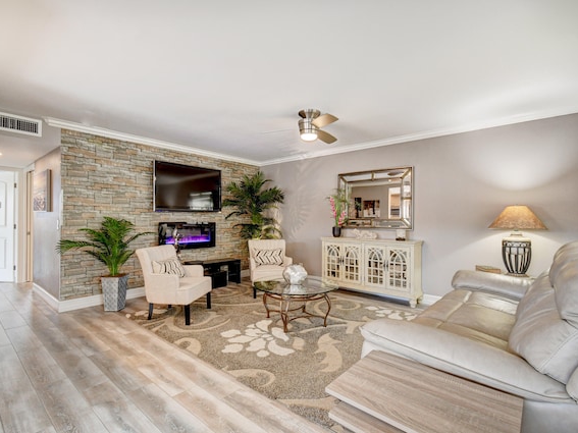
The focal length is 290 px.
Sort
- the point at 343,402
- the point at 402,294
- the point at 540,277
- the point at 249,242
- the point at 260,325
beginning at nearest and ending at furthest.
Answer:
the point at 343,402, the point at 540,277, the point at 260,325, the point at 402,294, the point at 249,242

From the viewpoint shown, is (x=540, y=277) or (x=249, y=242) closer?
(x=540, y=277)

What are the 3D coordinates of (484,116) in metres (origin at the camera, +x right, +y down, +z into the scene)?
(2.37, -1.21, 3.53)

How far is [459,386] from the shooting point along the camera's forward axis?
1161 millimetres

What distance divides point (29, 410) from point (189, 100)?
2.83 metres

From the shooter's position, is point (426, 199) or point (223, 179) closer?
point (426, 199)

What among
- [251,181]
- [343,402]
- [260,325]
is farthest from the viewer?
[251,181]

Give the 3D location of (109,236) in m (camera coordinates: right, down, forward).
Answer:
(-2.46, 0.28, 4.01)

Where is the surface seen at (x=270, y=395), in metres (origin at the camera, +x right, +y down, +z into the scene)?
(-0.13, 1.23, 2.01)

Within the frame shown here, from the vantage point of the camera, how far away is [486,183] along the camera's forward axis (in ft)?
12.5

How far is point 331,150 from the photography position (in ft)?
17.1

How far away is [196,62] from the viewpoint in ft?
7.77

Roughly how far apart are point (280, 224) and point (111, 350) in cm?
393

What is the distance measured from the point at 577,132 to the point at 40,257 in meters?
7.48

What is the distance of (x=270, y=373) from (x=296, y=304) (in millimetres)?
1782

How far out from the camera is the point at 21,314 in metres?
3.68

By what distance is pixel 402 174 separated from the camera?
178 inches

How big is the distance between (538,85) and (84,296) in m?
5.75

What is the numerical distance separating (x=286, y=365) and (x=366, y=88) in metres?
2.62

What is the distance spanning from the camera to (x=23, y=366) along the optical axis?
7.88 feet

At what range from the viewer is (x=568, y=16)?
5.96 feet

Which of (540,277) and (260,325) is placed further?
(260,325)

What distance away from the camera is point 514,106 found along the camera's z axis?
321cm
